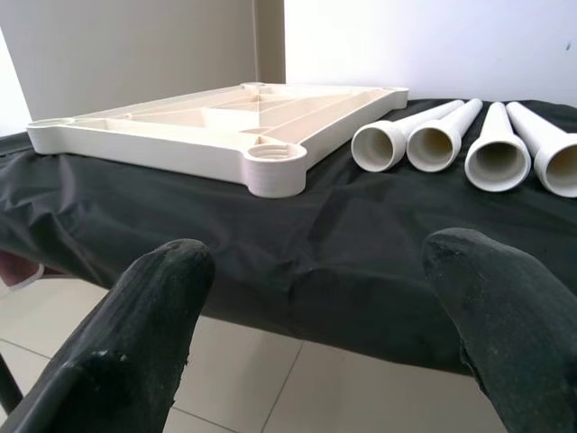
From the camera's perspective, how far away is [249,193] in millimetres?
314

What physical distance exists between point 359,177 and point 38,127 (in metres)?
0.368

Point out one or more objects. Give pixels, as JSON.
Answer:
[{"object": "legs", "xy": [494, 135]}]

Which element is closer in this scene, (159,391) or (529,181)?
(159,391)

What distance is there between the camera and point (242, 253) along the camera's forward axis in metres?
0.251

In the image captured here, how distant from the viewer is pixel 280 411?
0.866 m

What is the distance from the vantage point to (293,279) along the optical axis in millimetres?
230

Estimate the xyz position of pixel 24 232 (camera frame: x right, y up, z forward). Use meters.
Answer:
(-0.239, -0.019, 0.330)

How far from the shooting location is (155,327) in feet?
0.224

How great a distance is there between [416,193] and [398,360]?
14.4cm

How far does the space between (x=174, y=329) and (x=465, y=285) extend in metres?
0.064

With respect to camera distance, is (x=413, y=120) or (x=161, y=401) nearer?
(x=161, y=401)

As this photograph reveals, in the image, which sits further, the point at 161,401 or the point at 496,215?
the point at 496,215

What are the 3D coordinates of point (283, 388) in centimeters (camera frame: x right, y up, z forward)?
(-1.0, -44.6, 91.5)

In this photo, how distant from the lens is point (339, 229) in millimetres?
258

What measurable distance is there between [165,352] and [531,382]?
0.219 feet

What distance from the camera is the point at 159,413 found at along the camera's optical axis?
0.070 meters

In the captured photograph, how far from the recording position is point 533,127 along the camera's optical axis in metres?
0.359
